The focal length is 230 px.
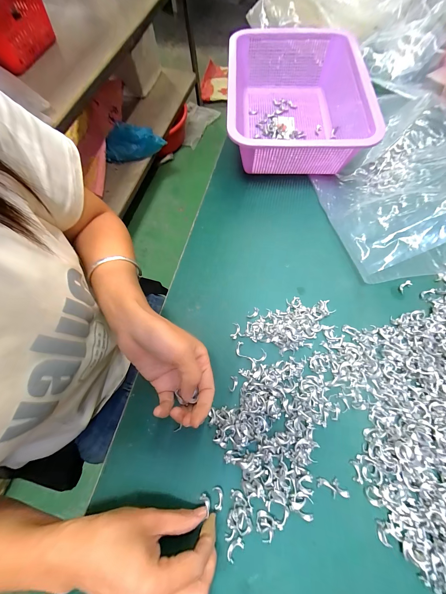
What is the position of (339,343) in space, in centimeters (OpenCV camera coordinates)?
(14.7, 5.9, 29.2)

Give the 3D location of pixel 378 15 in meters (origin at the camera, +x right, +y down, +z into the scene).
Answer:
(0.316, -0.572, 0.468)

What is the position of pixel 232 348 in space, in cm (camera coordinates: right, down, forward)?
(1.2, 6.6, 29.7)

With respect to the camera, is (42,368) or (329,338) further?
(329,338)

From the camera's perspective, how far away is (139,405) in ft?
0.902

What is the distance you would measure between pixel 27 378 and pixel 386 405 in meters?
0.363

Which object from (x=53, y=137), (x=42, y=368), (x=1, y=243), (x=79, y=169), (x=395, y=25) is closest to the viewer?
(x=1, y=243)

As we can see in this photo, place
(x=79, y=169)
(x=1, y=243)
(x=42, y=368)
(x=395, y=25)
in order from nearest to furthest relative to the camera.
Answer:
(x=1, y=243), (x=42, y=368), (x=79, y=169), (x=395, y=25)

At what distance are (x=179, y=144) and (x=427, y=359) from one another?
1545 mm

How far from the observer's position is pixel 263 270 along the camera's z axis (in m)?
0.338

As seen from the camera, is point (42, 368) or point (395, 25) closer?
point (42, 368)

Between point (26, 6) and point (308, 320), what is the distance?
132.2 centimetres

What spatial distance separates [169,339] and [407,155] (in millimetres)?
475

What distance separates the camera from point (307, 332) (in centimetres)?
29.5

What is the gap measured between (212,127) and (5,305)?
169.0 centimetres

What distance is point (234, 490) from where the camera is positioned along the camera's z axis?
0.791 ft

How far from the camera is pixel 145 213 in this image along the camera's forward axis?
1.294m

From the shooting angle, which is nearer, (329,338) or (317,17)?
(329,338)

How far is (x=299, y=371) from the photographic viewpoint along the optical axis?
280 millimetres

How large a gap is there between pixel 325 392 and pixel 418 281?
0.205 meters

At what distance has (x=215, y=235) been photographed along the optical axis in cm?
36.3

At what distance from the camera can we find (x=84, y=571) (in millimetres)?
179

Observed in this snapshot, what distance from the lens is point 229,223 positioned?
37.1cm
